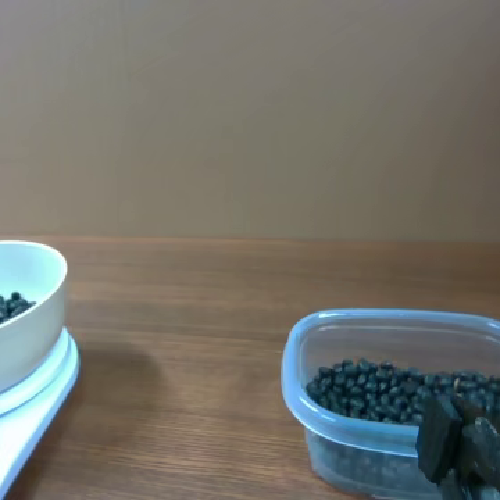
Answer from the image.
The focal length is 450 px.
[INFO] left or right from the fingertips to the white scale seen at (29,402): Left.
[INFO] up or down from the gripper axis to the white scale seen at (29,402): Down.
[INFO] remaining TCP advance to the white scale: 183 mm.
